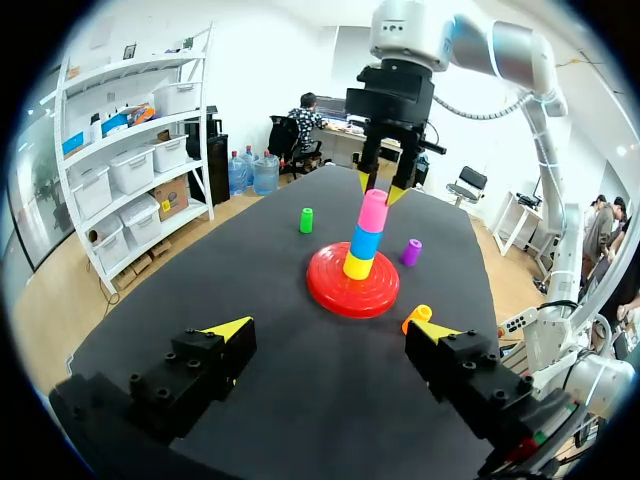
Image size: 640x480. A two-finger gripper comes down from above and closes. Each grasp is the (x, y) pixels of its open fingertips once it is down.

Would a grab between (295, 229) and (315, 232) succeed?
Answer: No

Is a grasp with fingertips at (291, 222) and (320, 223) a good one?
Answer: Yes

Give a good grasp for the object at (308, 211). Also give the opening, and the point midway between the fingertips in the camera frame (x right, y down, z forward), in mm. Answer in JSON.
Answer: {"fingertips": [[296, 221], [316, 223]], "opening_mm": 45, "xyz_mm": [-54, -50, 484]}

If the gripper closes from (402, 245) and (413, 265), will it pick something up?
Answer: Yes

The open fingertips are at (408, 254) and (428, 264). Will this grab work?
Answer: No

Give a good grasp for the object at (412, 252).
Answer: [[400, 249], [420, 259]]

